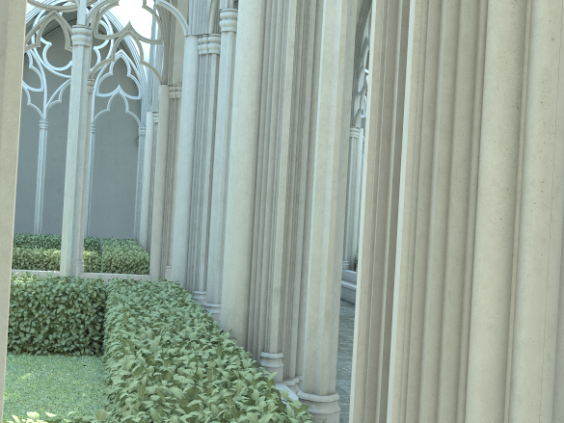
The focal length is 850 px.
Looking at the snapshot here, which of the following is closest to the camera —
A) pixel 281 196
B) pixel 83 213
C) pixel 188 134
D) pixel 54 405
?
pixel 281 196

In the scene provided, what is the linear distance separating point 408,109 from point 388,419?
1.01 m

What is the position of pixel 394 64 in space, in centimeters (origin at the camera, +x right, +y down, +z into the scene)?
(42, -54, 316)

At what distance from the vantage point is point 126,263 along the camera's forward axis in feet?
52.1

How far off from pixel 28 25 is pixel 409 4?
2281cm

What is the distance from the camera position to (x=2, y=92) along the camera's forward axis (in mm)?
2479

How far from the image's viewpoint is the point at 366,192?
3172 mm

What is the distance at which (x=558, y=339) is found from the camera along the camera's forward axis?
2656mm

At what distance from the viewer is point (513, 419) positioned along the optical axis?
258 centimetres

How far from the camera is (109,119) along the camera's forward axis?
27748 millimetres

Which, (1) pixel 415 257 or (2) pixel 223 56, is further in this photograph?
(2) pixel 223 56

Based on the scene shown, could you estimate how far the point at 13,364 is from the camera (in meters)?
9.01

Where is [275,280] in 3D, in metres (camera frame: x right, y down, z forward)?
(-0.05, 0.51, 6.29)

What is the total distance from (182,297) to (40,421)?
5490mm

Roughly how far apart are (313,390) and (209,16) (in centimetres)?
685

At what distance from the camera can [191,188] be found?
10965 mm

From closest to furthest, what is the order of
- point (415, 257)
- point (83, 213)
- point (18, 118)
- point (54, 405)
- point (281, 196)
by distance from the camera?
1. point (18, 118)
2. point (415, 257)
3. point (281, 196)
4. point (54, 405)
5. point (83, 213)

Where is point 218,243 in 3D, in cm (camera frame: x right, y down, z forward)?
(-70, 35, 942)

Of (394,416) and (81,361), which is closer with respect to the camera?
(394,416)

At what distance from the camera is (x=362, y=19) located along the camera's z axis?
20347mm

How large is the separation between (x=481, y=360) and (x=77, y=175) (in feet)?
28.8

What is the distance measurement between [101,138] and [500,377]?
26088 mm

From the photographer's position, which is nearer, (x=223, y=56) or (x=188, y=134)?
(x=223, y=56)
